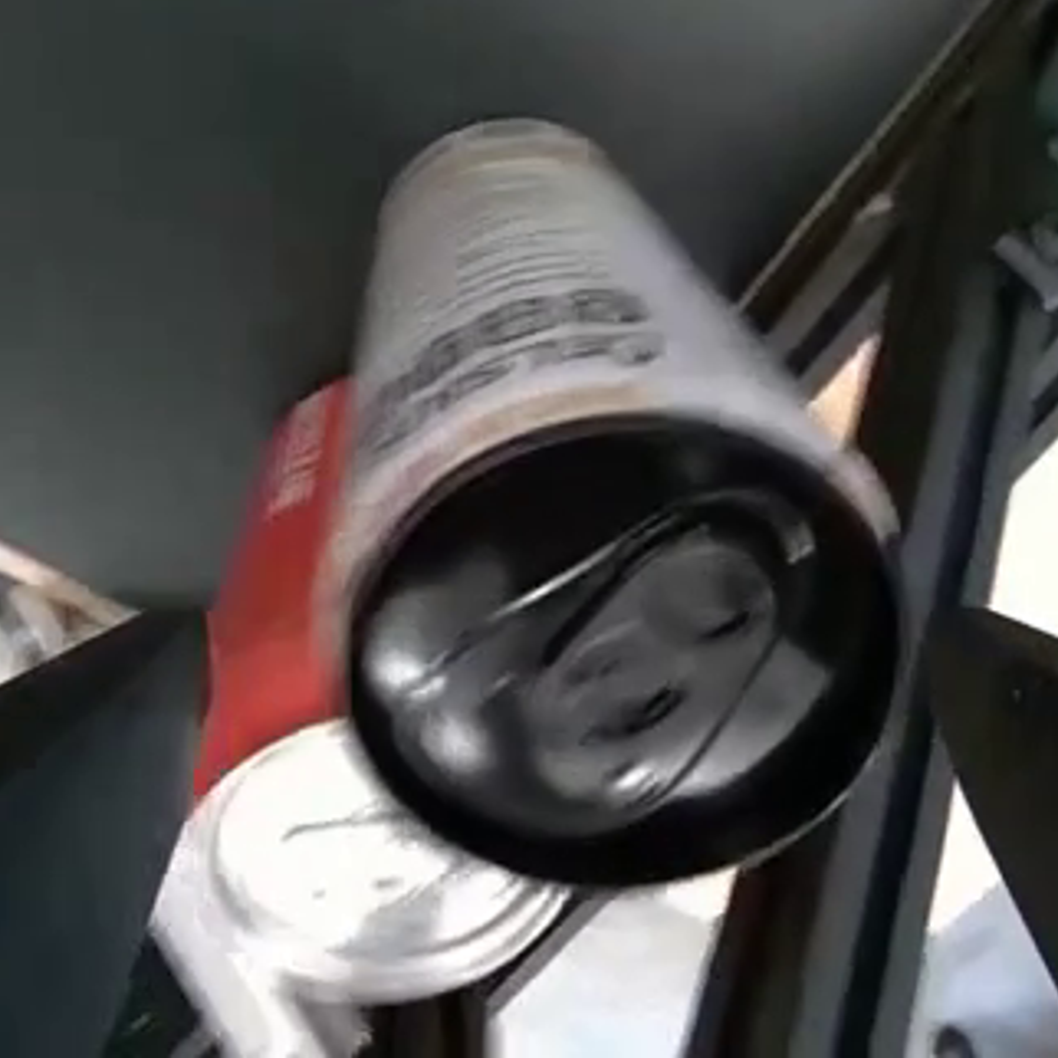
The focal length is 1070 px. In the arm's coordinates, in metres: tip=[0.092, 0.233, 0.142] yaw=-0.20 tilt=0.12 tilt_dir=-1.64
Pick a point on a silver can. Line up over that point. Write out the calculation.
Silver can: pixel (606, 570)
Going straight down, the gripper lands at: (571, 634)
Offset right in the picture ~ 0.004 m
Offset up in the picture ~ 0.007 m
Picture right, in the arm's axes = (cos(yaw), sin(yaw)) = (cos(-0.20), sin(-0.20)) = (0.980, -0.199)
Picture up, in the arm's axes = (-sin(yaw), cos(yaw)) = (0.199, 0.980)
Move = offset right * picture right + offset up * picture up = 0.004 * (0.980, -0.199) + 0.007 * (0.199, 0.980) = (0.005, 0.006) m
New position = tip + move = (0.092, 0.233) + (0.005, 0.006) = (0.097, 0.239) m
Length of the move = sqrt(0.005**2 + 0.006**2) = 0.008 m
Already lined up (within 0.02 m)? 0.008 < 0.02, so yes
